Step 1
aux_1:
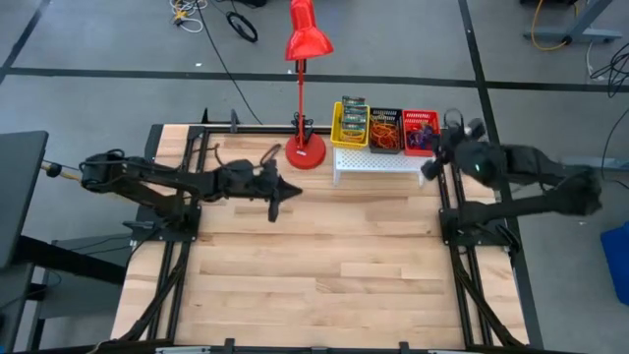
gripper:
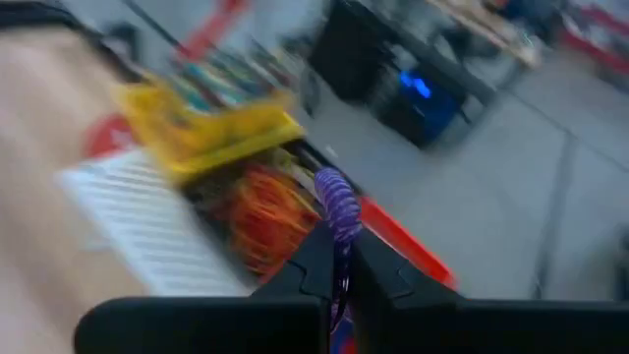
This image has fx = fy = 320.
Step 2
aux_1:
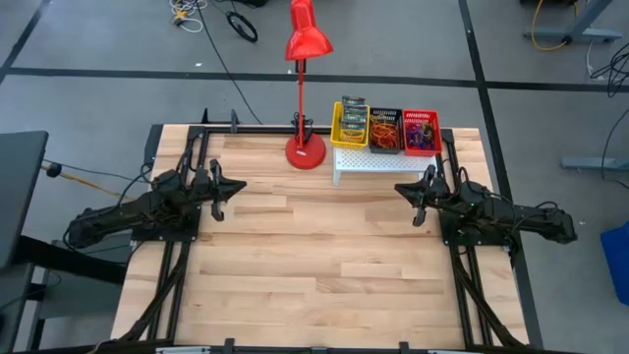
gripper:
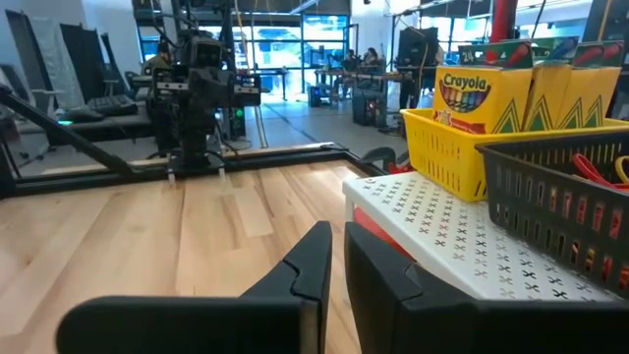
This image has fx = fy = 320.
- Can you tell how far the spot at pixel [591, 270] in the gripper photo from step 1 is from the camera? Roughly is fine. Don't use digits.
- Two hundred eighteen centimetres.
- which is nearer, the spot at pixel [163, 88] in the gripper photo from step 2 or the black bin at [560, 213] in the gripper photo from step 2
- The black bin at [560, 213] in the gripper photo from step 2.
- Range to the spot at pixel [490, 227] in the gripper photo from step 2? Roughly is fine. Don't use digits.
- Twenty centimetres.
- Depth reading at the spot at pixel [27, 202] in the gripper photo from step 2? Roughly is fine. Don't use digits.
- Fifty-seven centimetres.
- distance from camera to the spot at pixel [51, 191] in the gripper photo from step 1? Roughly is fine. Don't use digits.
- Forty centimetres.
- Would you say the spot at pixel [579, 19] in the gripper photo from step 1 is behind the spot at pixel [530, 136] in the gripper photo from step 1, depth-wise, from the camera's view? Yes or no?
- Yes.
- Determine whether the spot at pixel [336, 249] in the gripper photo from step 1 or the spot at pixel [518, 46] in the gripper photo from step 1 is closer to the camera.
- The spot at pixel [336, 249] in the gripper photo from step 1.
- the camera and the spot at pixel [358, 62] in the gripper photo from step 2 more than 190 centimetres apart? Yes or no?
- Yes.
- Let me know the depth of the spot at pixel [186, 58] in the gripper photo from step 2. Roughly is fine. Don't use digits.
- Fifty-eight centimetres.
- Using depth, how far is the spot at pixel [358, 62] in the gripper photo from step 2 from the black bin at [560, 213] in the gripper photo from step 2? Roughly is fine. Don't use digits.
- Four hundred sixty-five centimetres.
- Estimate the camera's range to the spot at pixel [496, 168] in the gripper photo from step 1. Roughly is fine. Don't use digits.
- Two hundred sixty-one centimetres.
